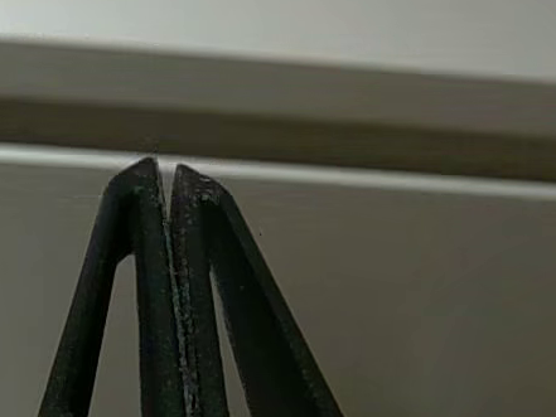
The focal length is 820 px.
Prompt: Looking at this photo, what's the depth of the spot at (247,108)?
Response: around 0.267 m

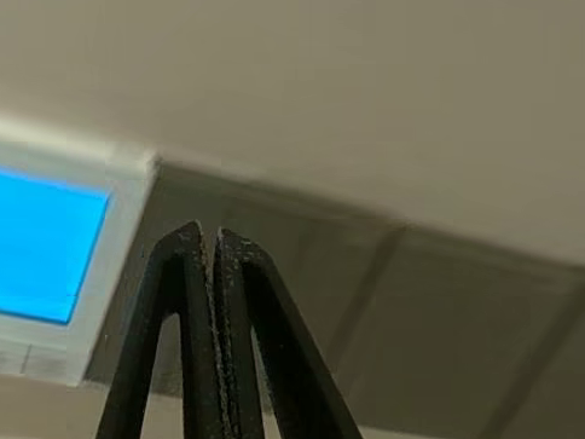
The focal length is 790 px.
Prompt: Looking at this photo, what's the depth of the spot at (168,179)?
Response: around 0.244 m

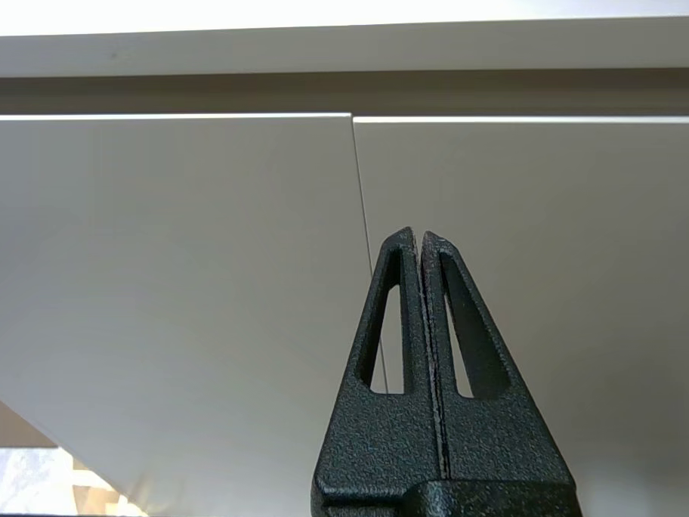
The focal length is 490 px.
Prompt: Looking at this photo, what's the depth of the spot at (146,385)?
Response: around 0.532 m

